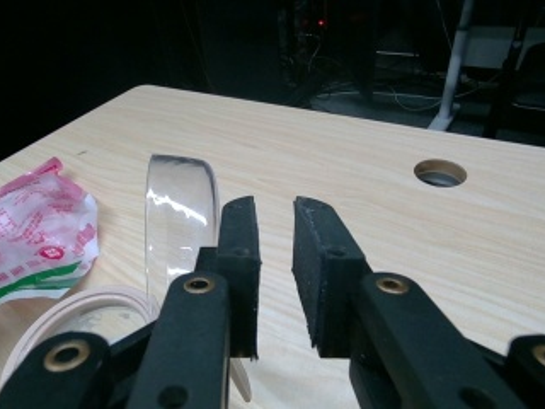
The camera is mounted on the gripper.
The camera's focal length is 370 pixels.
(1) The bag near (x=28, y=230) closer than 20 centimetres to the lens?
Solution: no
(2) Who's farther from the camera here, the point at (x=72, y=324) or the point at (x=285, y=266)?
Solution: The point at (x=285, y=266) is farther.
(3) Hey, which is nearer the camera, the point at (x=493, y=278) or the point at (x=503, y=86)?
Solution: Pretty sure it's the point at (x=493, y=278).
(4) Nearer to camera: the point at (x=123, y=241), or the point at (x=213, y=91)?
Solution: The closer one is the point at (x=123, y=241).
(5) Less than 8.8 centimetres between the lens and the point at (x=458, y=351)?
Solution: yes
